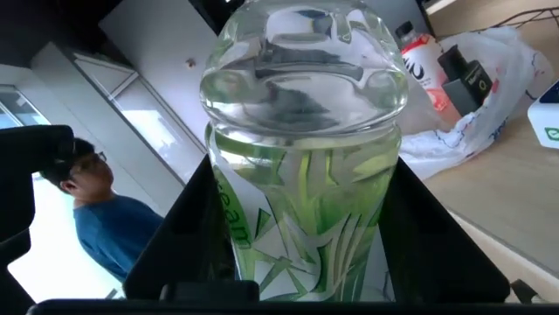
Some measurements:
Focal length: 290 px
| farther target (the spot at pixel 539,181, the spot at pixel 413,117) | spot at pixel 413,117 |
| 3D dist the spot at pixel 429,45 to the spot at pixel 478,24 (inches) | 19.1 |
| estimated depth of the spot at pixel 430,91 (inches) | 22.5 |
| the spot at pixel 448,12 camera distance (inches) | 34.8 |
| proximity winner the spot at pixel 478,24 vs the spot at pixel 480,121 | spot at pixel 480,121 |
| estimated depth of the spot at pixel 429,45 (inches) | 20.7 |
